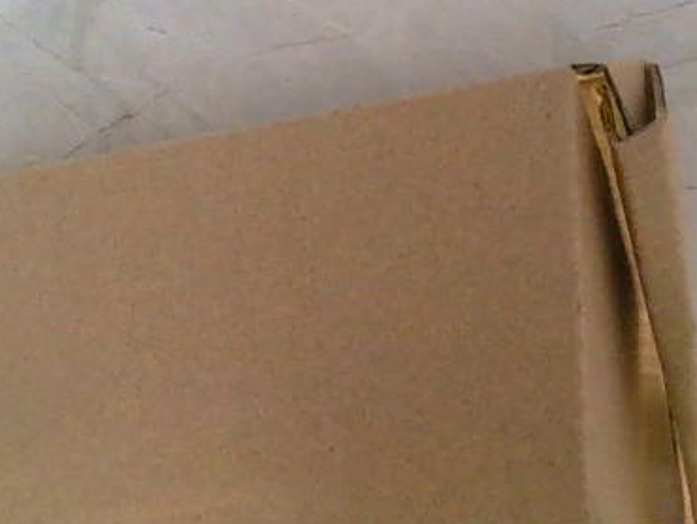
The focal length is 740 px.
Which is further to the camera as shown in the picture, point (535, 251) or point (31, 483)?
point (31, 483)

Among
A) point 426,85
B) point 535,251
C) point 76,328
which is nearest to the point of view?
point 535,251

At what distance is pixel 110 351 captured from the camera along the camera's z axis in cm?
11.5

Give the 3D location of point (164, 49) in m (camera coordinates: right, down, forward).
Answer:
(-0.042, -0.049, 0.177)

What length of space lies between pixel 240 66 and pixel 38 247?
0.222 feet

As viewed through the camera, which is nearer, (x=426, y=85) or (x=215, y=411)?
(x=215, y=411)

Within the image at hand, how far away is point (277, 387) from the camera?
0.101m

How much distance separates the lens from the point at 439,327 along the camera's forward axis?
3.63 inches

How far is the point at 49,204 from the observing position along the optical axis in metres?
0.127

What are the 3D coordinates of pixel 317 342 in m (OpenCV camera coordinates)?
(-0.004, 0.011, 0.099)

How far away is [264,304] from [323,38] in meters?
0.080

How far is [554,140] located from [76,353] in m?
0.079

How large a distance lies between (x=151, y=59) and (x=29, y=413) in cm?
9.2

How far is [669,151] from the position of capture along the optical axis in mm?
142

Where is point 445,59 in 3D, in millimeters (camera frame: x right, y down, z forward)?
(20, -42, 155)

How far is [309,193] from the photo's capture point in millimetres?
102

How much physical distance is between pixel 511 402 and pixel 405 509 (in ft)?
0.063

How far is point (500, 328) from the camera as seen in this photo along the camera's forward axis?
0.089m

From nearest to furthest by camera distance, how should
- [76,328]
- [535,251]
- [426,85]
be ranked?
1. [535,251]
2. [76,328]
3. [426,85]

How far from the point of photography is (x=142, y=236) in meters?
0.115

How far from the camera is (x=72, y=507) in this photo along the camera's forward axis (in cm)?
11.7

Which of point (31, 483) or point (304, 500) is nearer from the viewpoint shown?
point (304, 500)

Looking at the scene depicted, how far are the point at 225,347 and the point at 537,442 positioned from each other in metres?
0.045
